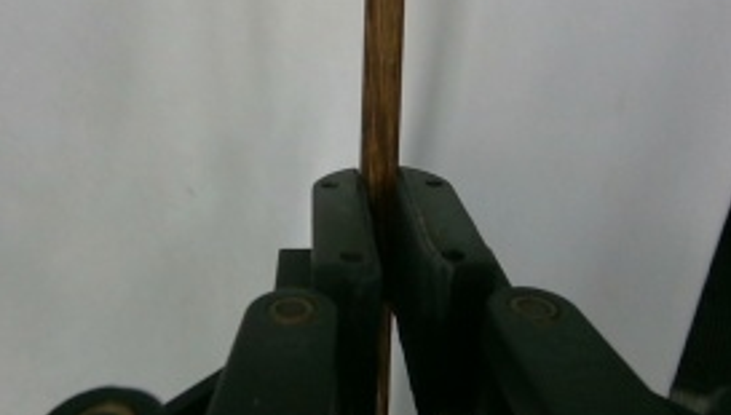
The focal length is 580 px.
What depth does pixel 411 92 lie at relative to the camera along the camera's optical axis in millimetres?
150

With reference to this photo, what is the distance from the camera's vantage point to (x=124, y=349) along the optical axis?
0.513 ft

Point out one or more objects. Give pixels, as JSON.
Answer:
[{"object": "chopstick", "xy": [384, 17]}]

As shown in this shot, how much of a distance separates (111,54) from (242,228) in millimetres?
57

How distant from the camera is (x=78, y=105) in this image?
0.481 ft

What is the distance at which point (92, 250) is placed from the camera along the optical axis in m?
0.152

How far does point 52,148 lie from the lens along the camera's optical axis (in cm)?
14.8

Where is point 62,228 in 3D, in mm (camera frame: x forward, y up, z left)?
(151, -6, 81)

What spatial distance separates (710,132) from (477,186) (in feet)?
0.203

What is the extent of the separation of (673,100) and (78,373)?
0.174 metres

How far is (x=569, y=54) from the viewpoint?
0.494 ft

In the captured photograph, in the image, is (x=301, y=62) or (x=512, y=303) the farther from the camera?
(x=301, y=62)

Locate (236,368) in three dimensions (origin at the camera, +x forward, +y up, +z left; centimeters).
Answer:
(6.2, -1.7, 1.4)

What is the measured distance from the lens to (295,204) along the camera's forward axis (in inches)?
6.02

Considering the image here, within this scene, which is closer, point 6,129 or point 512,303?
point 512,303

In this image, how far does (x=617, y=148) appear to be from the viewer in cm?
15.5

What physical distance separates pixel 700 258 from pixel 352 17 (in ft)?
0.366
